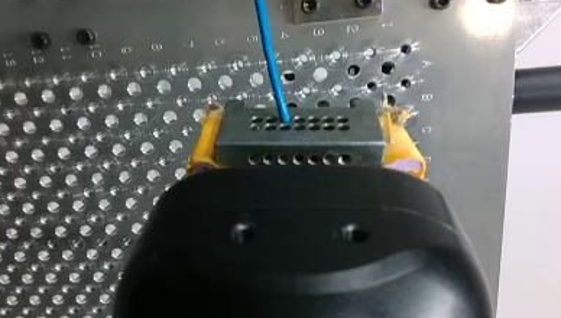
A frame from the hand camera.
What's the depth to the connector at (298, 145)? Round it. 12 centimeters.
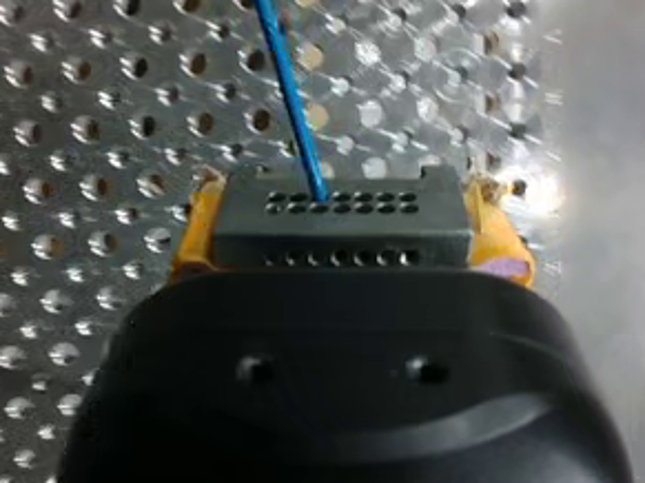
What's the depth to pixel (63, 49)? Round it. 23 centimeters.
